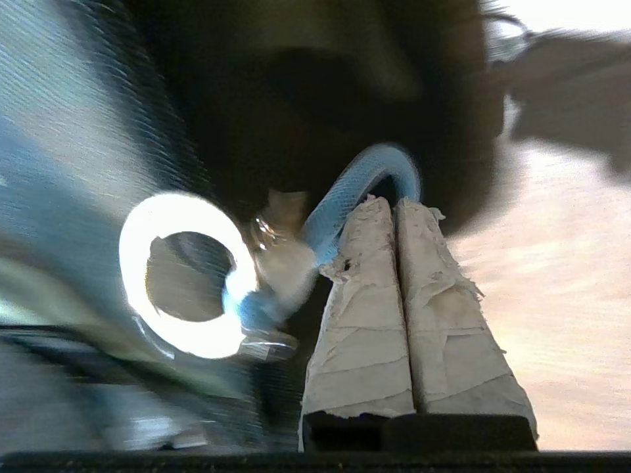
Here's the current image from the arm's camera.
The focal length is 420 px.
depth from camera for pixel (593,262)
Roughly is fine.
24 cm
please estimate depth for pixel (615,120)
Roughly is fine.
19 cm
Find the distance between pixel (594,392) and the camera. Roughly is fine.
29 cm
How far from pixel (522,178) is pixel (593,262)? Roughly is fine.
7 cm
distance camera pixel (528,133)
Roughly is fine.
21 cm
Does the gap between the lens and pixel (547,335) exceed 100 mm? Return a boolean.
true
